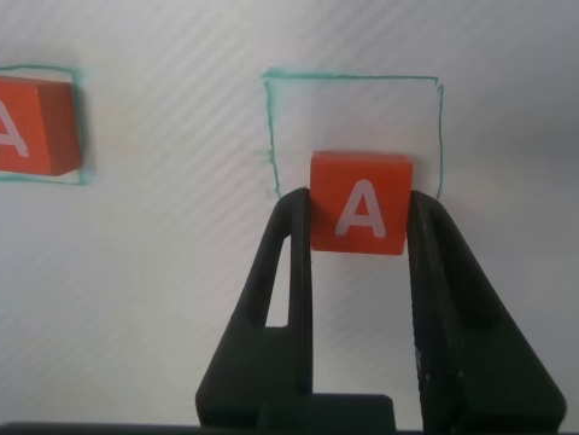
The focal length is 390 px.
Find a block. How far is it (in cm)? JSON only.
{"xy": [15, 114], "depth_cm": 12.1}
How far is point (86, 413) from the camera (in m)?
0.188
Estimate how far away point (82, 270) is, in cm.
15.9
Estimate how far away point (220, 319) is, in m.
0.163
